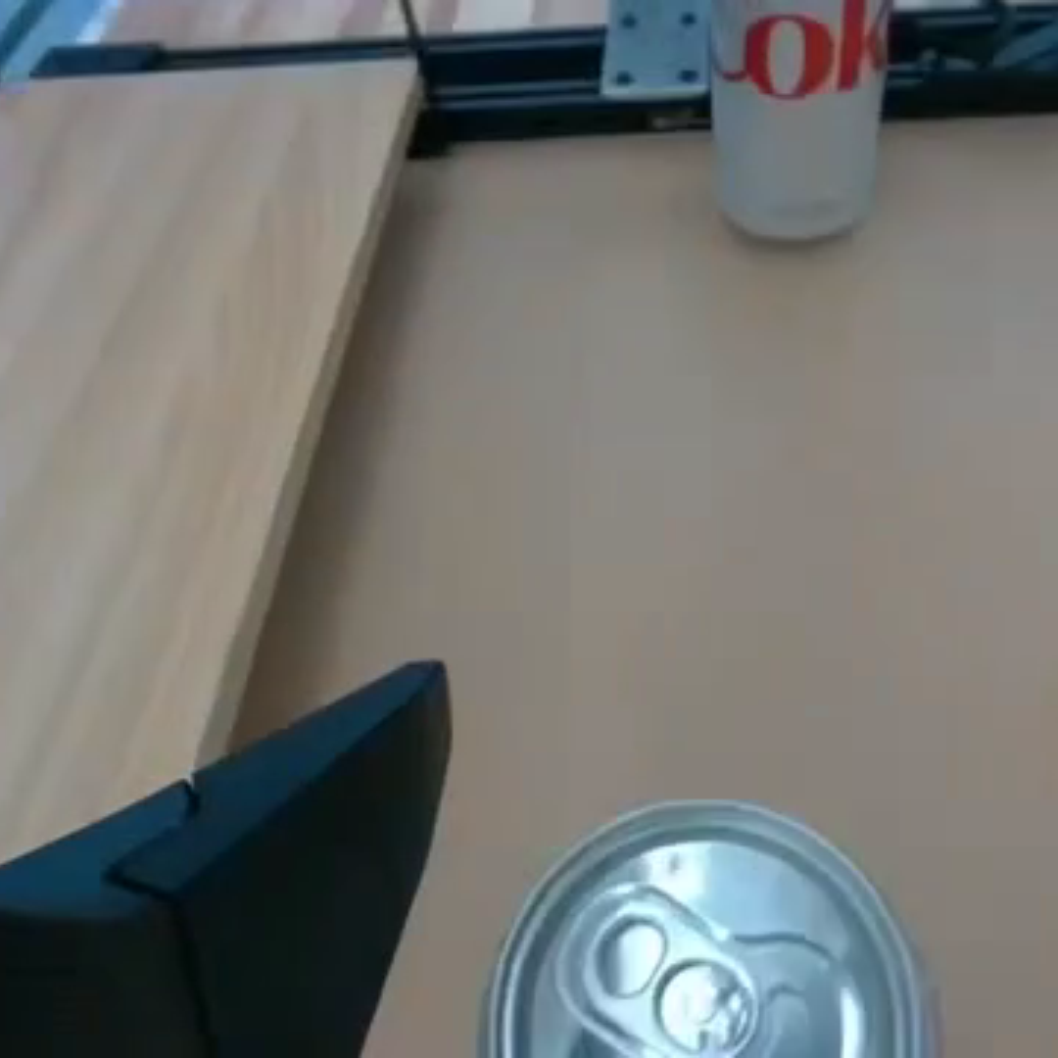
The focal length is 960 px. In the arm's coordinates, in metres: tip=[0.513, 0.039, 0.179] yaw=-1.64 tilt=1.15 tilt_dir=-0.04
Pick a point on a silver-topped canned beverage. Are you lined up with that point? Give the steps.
Silver-topped canned beverage: pixel (709, 956)
Where the gripper would land if lowered vertically: (766, 876)
Gap right in the picture ≈ -0.008 m
Gap up in the picture ≈ -0.012 m
Picture right, in the arm's axes = (cos(yaw), sin(yaw)) = (cos(-1.64), sin(-1.64)) = (-0.069, -0.998)
Picture up, in the arm's axes = (-sin(yaw), cos(yaw)) = (0.998, -0.069)
Move = gap right × picture right + gap up × picture up = -0.008 × (-0.069, -0.998) + (-0.012) × (0.998, -0.069) = (-0.011, 0.009) m
Target = tip + move = (0.513, 0.039) + (-0.011, 0.009) = (0.502, 0.048) m
Distance to move = √((-0.011)² + 0.009²) = 0.014 m
Lined up (within 0.02 m)? 0.014 < 0.02, so yes
